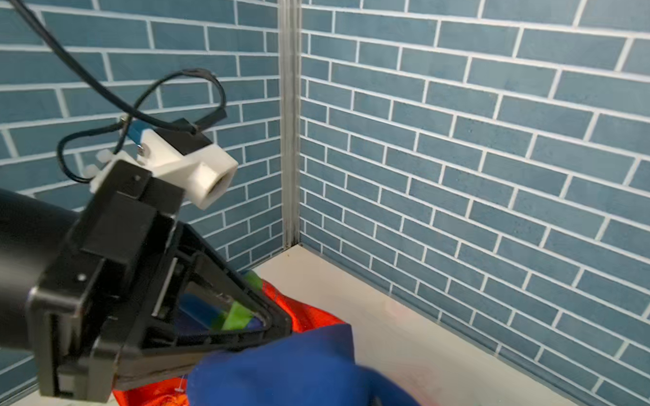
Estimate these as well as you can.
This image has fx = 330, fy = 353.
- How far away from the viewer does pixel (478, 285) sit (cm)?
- Approx. 58 centimetres.
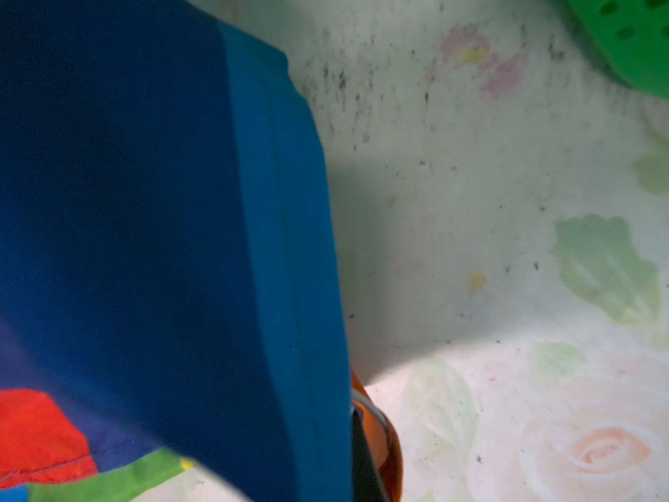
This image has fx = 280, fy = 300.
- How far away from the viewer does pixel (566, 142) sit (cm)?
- Approx. 10 centimetres.
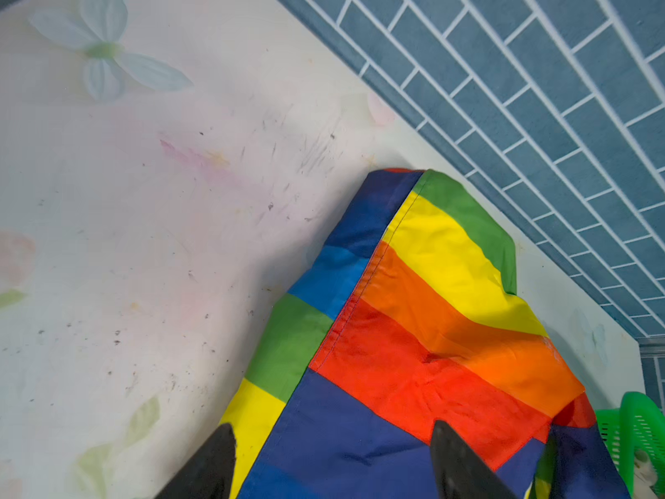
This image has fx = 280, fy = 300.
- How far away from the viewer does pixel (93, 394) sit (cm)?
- Approx. 18 centimetres.
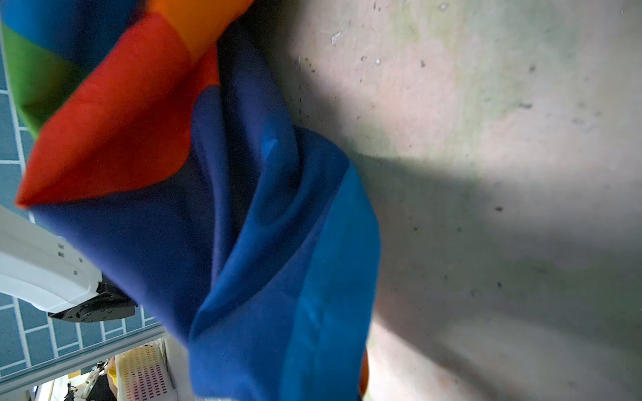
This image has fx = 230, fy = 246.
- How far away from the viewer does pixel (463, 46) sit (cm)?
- Approx. 8 centimetres.
